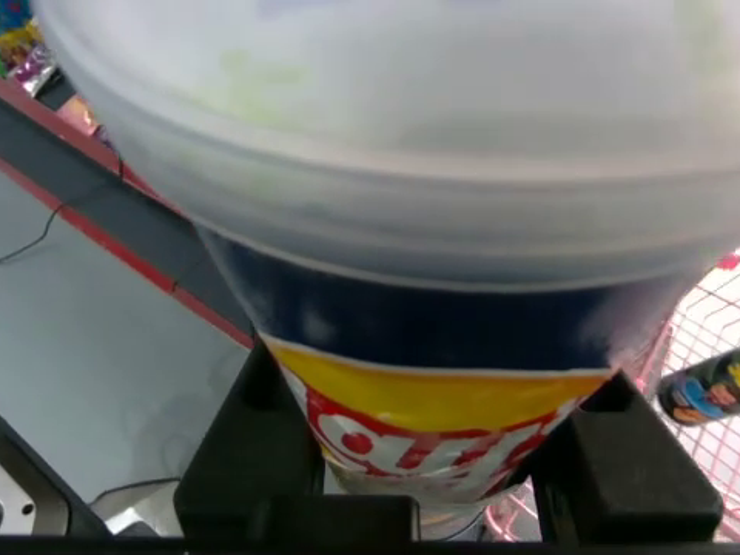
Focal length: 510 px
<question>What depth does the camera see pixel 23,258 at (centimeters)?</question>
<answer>About 142.9 cm from the camera.</answer>
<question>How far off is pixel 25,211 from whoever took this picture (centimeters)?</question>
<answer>It's about 147.9 cm away.</answer>
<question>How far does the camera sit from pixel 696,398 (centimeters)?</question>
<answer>The depth is 54.6 cm.</answer>
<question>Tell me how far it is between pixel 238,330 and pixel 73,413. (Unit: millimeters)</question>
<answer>It's about 448 mm.</answer>
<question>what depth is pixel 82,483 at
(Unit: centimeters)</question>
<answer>I'd say 114.4 cm.</answer>
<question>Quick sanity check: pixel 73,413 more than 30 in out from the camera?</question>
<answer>yes</answer>
